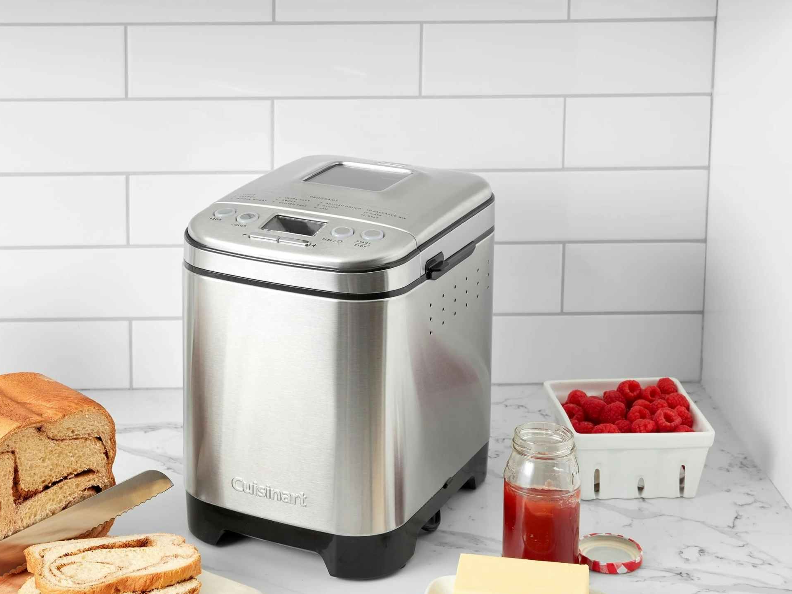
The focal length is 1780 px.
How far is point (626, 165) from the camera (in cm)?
181.4
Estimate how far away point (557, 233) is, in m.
1.836
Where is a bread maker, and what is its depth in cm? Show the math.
Position in the image: (338, 358)
Edges: (307, 547), (367, 161)
Size in pixels = sqrt((367 - 307)^2 + (547 - 161)^2) = 391 px
Real size: about 31.6 cm
Distance = focal length * real size / size in pixels = 1780 * 31.6 / 391 = 143.9 cm
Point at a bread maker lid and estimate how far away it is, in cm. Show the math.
Position in the image: (338, 225)
Edges: (186, 242), (493, 208)
Size in pixels = sqrt((493 - 186)^2 + (242 - 208)^2) = 309 px
Real size: about 24.9 cm
Distance = focal length * real size / size in pixels = 1780 * 24.9 / 309 = 143.4 cm
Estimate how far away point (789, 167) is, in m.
1.575
